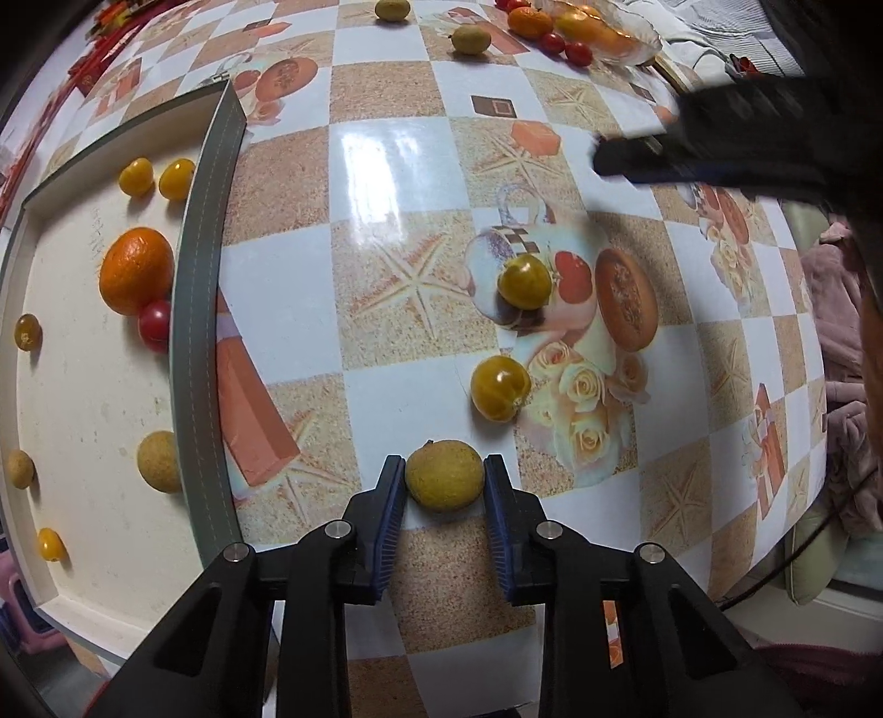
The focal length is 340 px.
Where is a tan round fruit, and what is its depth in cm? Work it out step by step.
Position in the image: (446, 472)
Edges: (441, 441), (447, 511)
Apparent size = sqrt((447 - 441)**2 + (511 - 441)**2) = 70 px
Actual size ~ 2.4 cm
Depth = focal length * actual size / apparent size = 340 * 2.4 / 70 = 11.7 cm
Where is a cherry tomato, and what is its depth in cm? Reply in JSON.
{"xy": [154, 320], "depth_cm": 9.7}
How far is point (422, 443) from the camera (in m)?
0.131
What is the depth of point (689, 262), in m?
0.164
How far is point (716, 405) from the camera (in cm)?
15.8
